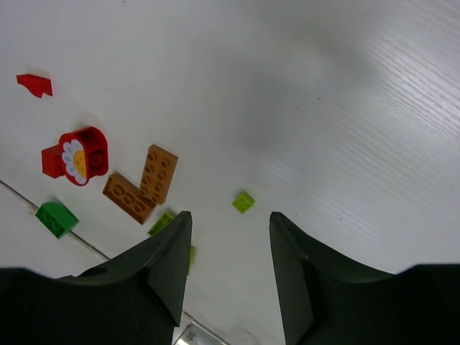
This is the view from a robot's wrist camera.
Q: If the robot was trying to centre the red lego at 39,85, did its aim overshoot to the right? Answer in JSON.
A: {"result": "yes"}
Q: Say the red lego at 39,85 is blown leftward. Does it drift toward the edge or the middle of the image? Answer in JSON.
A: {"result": "the edge"}
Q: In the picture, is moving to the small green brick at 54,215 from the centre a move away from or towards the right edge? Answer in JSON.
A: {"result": "away from"}
